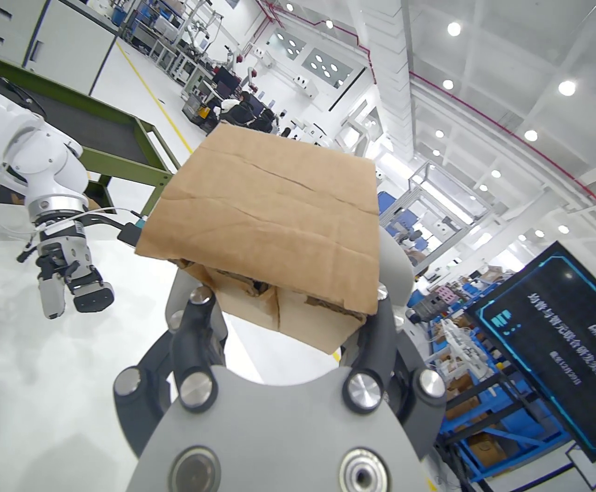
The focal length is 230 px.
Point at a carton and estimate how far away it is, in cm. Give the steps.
Pixel: (274, 232)
Edge pixels: (168, 184), (378, 268)
Span in pixels = √((378 - 168)² + (268 - 184)²) = 226 px
Actual span ≈ 8.2 cm
Distance = focal length · actual span / span in pixels = 230 · 8.2 / 226 = 8.3 cm
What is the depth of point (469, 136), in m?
4.37
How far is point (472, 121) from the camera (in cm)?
395.9
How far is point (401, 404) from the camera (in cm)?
6.9
